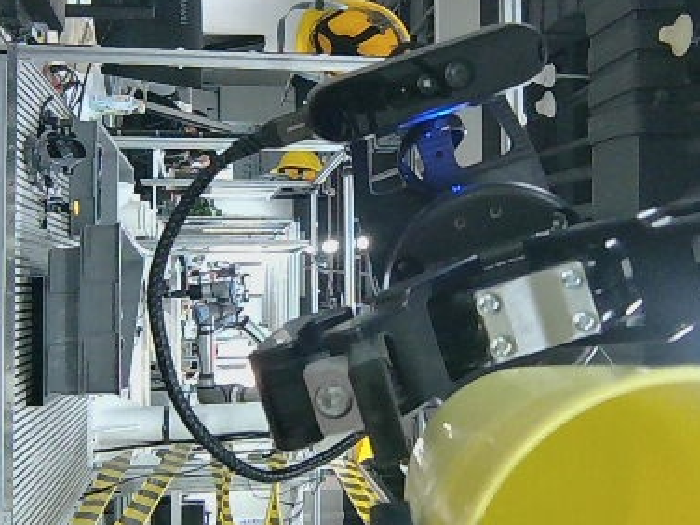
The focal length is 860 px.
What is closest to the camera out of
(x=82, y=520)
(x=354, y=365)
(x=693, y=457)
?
(x=693, y=457)

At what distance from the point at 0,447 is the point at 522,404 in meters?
1.711

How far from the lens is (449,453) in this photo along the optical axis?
0.163 meters

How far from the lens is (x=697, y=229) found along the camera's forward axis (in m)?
0.210

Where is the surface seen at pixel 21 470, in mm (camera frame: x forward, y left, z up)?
(1753, 663, -419)

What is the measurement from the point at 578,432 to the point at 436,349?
0.145 ft

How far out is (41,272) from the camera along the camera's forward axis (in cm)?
195.7

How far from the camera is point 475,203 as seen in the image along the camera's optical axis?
0.849 feet

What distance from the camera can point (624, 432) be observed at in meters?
0.192

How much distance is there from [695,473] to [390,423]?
0.232ft

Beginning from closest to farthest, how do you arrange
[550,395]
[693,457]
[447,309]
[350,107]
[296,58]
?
[550,395]
[693,457]
[447,309]
[350,107]
[296,58]

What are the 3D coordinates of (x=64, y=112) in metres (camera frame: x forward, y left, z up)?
(2.142, 0.710, 0.373)

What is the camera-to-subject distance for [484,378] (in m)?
0.198

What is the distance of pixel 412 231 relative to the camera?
261mm

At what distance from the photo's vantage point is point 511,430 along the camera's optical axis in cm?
14.4

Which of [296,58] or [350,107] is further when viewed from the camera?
[296,58]

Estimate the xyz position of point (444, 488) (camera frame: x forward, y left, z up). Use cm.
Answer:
(14.9, -1.6, -3.9)

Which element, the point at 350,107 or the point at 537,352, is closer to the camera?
the point at 537,352

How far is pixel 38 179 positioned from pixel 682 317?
74.61 inches

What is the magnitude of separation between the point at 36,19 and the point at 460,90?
1.796 metres

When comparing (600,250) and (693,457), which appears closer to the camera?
(693,457)

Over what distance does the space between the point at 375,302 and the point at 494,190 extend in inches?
2.08

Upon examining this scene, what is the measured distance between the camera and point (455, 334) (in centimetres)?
24.2
